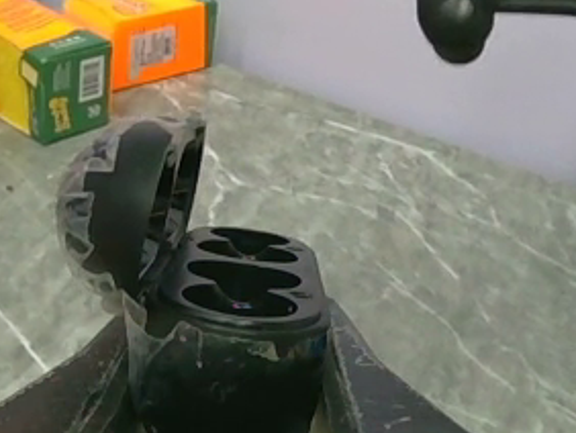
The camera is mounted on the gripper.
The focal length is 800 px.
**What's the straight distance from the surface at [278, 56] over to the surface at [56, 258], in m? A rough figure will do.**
0.38 m

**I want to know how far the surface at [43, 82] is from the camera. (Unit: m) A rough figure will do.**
0.59 m

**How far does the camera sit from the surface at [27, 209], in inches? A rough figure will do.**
22 in

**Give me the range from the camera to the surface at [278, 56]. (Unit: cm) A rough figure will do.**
81 cm

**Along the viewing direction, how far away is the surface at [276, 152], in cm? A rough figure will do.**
67 cm

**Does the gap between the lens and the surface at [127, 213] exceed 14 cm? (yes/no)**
no

